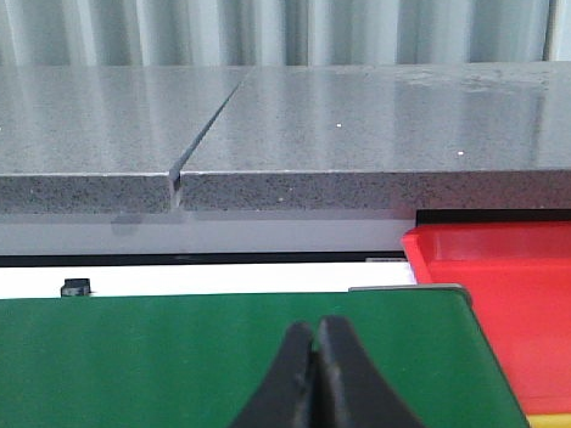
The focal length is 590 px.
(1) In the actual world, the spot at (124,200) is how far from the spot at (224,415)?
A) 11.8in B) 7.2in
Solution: A) 11.8in
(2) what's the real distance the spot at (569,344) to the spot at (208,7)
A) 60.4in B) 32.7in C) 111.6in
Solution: B) 32.7in
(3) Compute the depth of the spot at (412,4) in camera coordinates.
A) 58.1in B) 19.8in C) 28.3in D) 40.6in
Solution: D) 40.6in
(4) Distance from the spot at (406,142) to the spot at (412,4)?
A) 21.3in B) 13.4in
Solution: A) 21.3in
